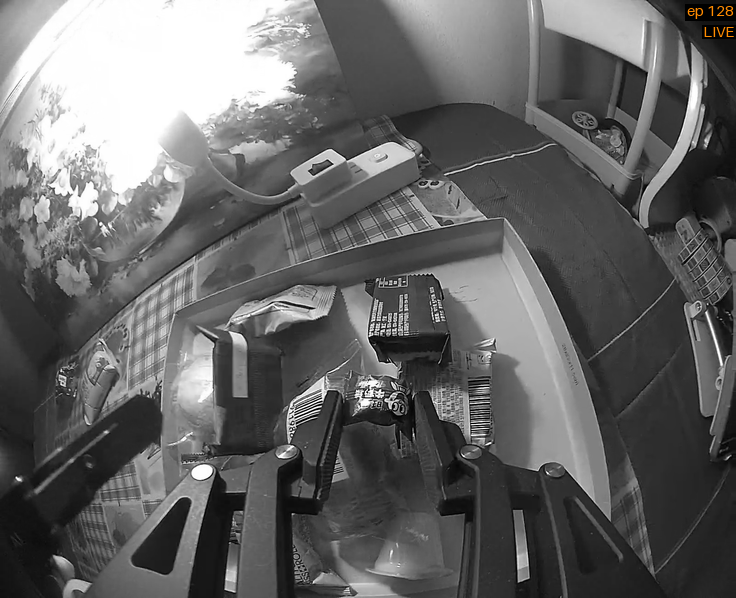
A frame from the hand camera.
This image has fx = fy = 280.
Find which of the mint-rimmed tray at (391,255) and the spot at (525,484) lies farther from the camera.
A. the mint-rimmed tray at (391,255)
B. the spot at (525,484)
A.
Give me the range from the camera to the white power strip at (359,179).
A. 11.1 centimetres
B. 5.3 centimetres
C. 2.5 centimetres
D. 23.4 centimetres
D.
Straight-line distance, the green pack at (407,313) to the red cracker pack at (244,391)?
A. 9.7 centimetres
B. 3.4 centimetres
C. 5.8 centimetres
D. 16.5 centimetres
A.
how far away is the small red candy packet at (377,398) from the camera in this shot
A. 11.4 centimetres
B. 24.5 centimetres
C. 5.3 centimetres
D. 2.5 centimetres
A.
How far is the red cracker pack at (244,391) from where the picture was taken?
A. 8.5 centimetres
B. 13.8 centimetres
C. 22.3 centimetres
B.
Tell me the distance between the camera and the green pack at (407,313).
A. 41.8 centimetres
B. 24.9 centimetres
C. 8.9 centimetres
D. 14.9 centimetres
D.
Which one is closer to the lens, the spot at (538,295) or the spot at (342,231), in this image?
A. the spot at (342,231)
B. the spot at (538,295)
B.
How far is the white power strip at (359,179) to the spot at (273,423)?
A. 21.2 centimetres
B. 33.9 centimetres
A.
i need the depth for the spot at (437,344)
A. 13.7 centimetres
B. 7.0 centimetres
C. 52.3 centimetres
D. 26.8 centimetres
A.
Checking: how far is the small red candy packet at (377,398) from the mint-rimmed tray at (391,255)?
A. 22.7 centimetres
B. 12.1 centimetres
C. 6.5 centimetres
B.
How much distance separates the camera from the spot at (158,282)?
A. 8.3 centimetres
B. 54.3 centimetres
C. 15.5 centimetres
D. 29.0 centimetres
D.
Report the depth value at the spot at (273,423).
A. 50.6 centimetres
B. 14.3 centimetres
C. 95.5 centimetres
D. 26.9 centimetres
B.
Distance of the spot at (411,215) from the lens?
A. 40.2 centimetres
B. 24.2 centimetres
B.
